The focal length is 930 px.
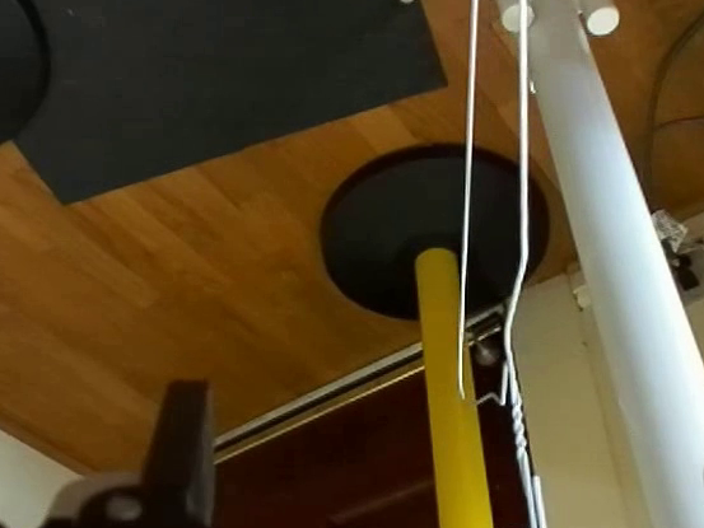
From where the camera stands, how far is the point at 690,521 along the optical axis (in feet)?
1.140

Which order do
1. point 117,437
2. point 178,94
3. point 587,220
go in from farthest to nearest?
point 117,437, point 178,94, point 587,220

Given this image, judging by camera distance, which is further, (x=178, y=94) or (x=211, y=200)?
(x=211, y=200)

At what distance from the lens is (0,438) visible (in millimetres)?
1863

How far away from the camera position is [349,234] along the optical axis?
146.3cm

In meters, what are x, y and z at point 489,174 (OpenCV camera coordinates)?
(0.198, -0.129, 1.384)

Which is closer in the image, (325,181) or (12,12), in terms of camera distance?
(12,12)

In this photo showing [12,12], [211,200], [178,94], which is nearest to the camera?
[12,12]

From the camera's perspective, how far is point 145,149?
1362 mm

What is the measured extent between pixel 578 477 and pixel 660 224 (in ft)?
1.250

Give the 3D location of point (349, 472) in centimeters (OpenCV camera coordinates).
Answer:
(-0.6, 38.1, 169.1)

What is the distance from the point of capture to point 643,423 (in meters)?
0.381

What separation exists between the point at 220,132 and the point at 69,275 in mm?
415

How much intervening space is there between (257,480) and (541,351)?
0.652 metres

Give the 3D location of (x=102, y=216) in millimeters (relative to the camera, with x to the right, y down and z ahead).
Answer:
(-396, -74, 1458)

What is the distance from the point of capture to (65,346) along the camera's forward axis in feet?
5.537

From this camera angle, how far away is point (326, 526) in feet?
5.408

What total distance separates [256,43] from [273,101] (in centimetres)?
9.4

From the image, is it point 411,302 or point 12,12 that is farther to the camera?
point 411,302

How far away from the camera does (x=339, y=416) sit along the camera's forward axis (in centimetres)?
178.6

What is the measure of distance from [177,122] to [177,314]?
42.2 cm

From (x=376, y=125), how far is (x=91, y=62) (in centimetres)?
40.2

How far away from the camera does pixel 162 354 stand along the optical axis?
1.708 meters
